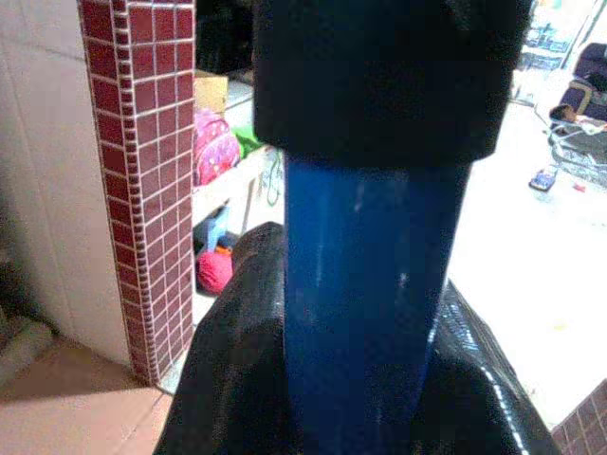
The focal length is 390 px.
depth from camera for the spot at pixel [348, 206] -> Approx. 0.055 meters
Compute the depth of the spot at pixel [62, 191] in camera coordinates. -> Approx. 0.753 meters
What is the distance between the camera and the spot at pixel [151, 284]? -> Approx. 0.788 meters
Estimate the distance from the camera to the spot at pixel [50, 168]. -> Approx. 0.734 meters
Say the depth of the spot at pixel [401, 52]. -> Approx. 0.049 meters
